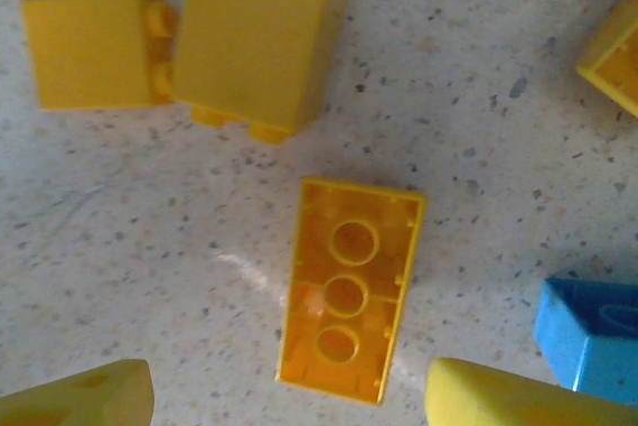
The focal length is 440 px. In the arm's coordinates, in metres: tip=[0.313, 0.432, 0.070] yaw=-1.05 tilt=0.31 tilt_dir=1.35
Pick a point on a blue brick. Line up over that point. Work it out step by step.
Blue brick: at (587, 320)
Where the gripper would land: (313, 311)
Offset right in the image ≈ 0.070 m
Offset up in the image ≈ 0.004 m
Image right, in the arm's axes = (cos(yaw), sin(yaw)) = (cos(-1.05), sin(-1.05)) = (0.498, -0.867)
Image up, in the arm's axes = (-sin(yaw), cos(yaw)) = (0.867, 0.498)
Move = offset right * image right + offset up * image up = 0.070 * (0.498, -0.867) + 0.004 * (0.867, 0.498) = (0.038, -0.059) m
Target = tip + move = (0.313, 0.432) + (0.038, -0.059) = (0.351, 0.373) m
Distance to move = sqrt(0.038^2 + (-0.059)^2) = 0.070 m
Already lined up (within 0.02 m)? 0.070 >= 0.02, so no
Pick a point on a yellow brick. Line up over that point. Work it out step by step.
Yellow brick: at (99, 45)
Where the gripper would land: (313, 311)
Offset right in the image ≈ -0.062 m
Offset up in the image ≈ 0.073 m
Image right, in the arm's axes = (cos(yaw), sin(yaw)) = (cos(-1.05), sin(-1.05)) = (0.498, -0.867)
Image up, in the arm's axes = (-sin(yaw), cos(yaw)) = (0.867, 0.498)
Move = offset right * image right + offset up * image up = -0.062 * (0.498, -0.867) + 0.073 * (0.867, 0.498) = (0.032, 0.090) m
Target = tip + move = (0.313, 0.432) + (0.032, 0.090) = (0.345, 0.522) m
Distance to move = sqrt(0.032^2 + 0.090^2) = 0.096 m
Already lined up (within 0.02 m)? 0.096 >= 0.02, so no
